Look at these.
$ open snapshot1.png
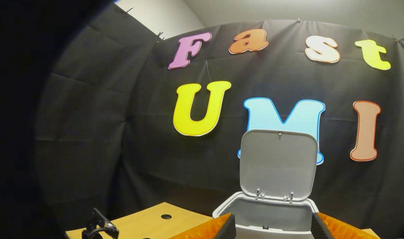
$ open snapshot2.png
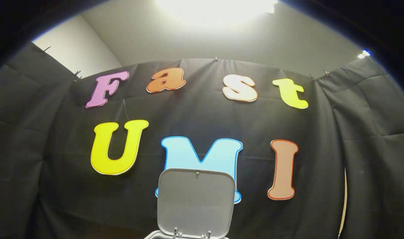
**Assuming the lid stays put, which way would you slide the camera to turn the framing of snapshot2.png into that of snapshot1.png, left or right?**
left

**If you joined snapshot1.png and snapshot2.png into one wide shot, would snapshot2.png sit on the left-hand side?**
no

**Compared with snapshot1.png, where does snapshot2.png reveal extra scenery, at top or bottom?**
top

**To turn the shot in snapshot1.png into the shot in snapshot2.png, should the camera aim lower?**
no

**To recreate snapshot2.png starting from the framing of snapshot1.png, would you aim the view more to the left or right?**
right

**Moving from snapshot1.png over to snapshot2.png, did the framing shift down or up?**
up

